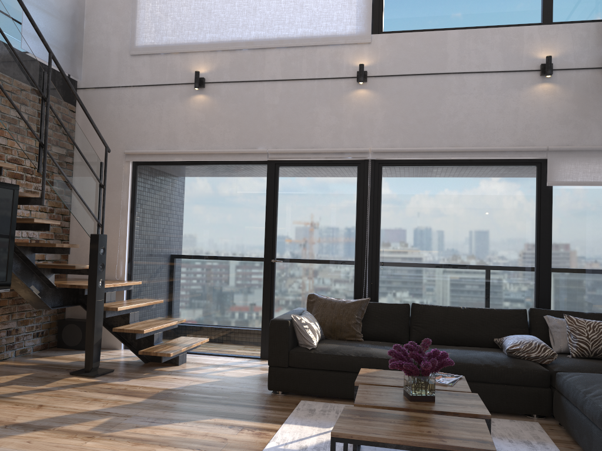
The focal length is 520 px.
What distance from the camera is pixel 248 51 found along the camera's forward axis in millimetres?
5455

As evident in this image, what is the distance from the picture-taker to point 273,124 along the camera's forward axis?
5364mm

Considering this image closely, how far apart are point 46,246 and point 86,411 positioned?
1677 mm

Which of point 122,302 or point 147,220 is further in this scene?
point 147,220

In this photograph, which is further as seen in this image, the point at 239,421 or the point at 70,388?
the point at 70,388

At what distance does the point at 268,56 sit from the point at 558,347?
383 centimetres

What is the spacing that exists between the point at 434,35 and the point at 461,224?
73.1 inches

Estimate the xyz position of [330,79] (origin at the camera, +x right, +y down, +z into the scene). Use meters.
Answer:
(0.30, -1.55, 5.26)

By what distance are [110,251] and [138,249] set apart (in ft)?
1.01

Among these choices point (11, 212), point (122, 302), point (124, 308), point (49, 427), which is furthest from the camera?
point (122, 302)

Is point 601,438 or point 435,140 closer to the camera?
point 601,438

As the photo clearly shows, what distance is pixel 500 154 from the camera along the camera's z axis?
4.88 meters

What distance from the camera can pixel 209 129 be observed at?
550 centimetres

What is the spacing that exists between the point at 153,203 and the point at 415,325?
307 cm

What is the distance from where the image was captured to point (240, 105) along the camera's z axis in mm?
5447

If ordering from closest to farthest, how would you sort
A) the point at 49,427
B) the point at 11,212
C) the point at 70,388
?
the point at 49,427, the point at 11,212, the point at 70,388

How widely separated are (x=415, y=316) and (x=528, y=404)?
1167mm

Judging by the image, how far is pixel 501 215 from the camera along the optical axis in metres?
4.94

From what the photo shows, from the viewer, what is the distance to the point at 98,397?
3.78m

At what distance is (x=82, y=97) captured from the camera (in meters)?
5.84

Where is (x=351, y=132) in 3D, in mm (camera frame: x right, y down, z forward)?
(506, -1008, 5191)

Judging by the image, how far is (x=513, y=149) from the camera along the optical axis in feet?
15.8

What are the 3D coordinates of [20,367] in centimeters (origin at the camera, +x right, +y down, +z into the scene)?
(-249, 119, 461)
